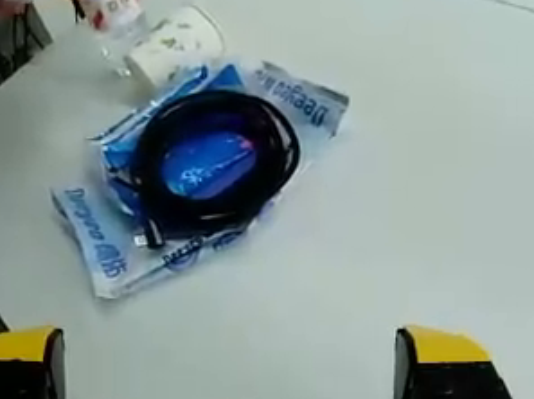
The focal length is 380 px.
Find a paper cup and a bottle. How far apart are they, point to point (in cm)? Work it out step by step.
Paper cup: pixel (184, 44), depth ≈ 33.3 cm
Bottle: pixel (115, 13), depth ≈ 35.3 cm
Gap in the image plane ≈ 8.4 cm
Depth gap = 35.3 - 33.3 = 2.0 cm
Straight-line distance = √(gap in the image plane² + depth gap²) = √(8.4² + 2.0²) = 8.6 cm
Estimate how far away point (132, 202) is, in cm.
24.2
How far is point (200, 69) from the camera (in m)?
0.331
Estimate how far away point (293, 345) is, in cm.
18.1
